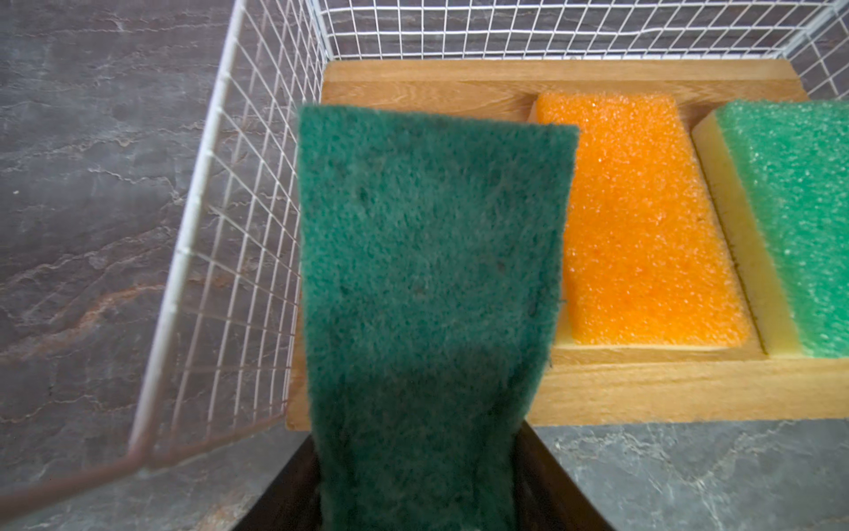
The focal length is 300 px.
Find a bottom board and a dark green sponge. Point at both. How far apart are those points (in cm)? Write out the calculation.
Bottom board: at (413, 82), depth ≈ 17.7 cm
Dark green sponge: at (427, 276), depth ≈ 7.3 cm
Offset across the image ≈ 10.3 cm
Depth offset = 17.7 - 7.3 = 10.4 cm
Total distance = sqrt(offset across the image^2 + depth offset^2) = sqrt(10.3^2 + 10.4^2) = 14.6 cm
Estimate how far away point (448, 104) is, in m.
0.172
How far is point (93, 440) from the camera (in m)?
0.133
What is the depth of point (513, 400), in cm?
7.9
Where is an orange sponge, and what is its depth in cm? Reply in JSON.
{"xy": [643, 220], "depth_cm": 12.8}
